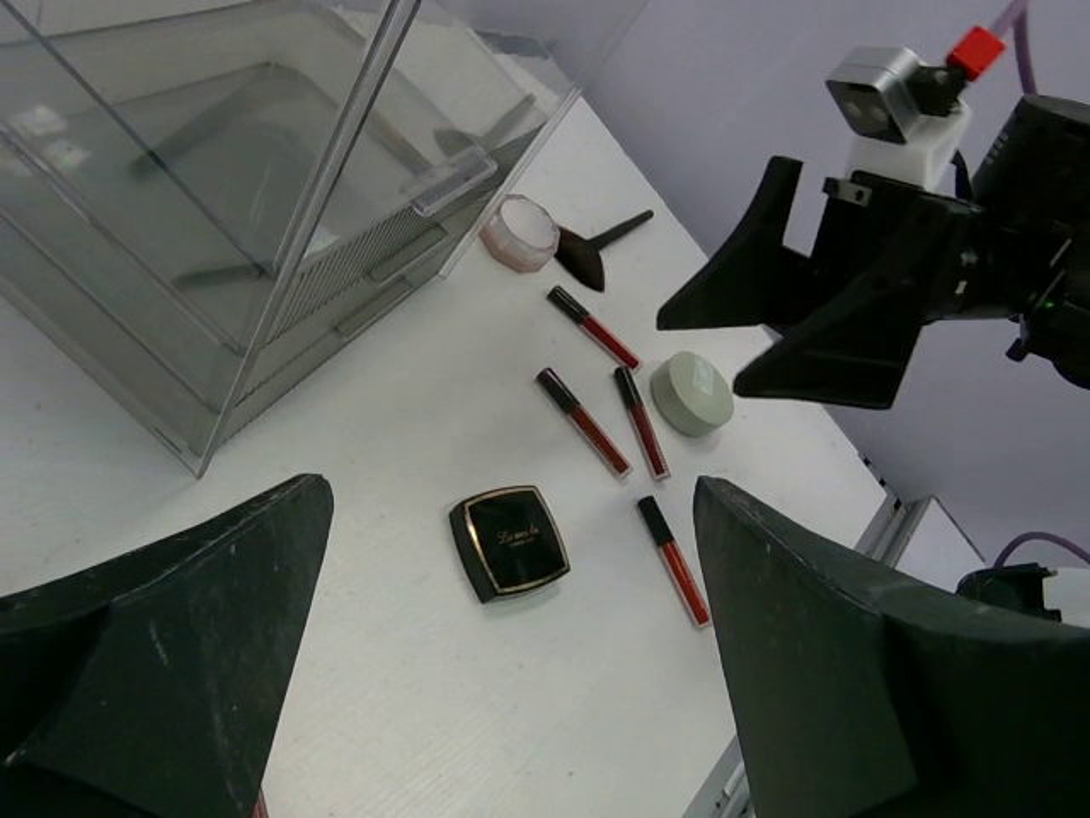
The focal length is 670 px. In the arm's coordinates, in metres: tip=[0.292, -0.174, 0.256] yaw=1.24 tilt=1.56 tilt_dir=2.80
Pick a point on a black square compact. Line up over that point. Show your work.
Black square compact: at (508, 541)
Going straight down, the gripper lands at: (253, 719)
Error right in the image ≈ 0.120 m
Error up in the image ≈ 0.116 m
Image right, in the arm's axes = (cos(yaw), sin(yaw)) = (cos(1.24), sin(1.24)) = (0.325, 0.946)
Image up, in the arm's axes = (-sin(yaw), cos(yaw)) = (-0.946, 0.325)
Move = error right × image right + error up × image up = 0.120 × (0.325, 0.946) + 0.116 × (-0.946, 0.325) = (-0.071, 0.151) m
New position = tip + move = (0.292, -0.174) + (-0.071, 0.151) = (0.221, -0.023) m
Distance to move = √((-0.071)² + 0.151²) = 0.167 m
Lined up to begin with (within 0.02 m)? 0.167 ≥ 0.02, so no
